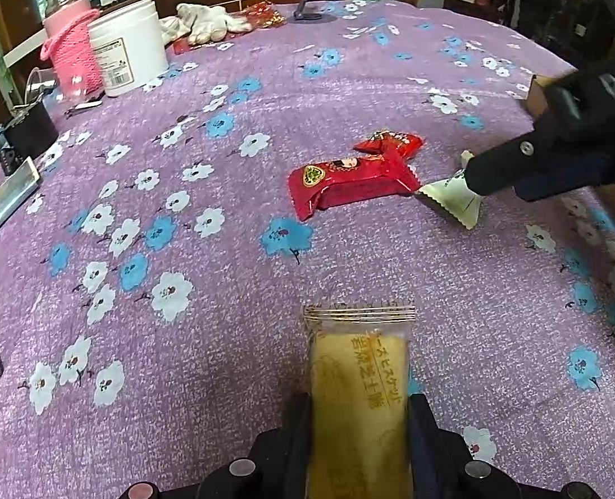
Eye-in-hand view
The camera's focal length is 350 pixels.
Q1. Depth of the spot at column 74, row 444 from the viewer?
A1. approx. 11.2 cm

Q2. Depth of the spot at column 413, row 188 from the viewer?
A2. approx. 18.3 cm

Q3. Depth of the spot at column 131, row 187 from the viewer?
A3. approx. 21.5 cm

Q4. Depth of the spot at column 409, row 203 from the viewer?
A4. approx. 18.5 cm

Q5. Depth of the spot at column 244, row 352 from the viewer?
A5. approx. 13.7 cm

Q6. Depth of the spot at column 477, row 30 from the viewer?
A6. approx. 48.3 cm

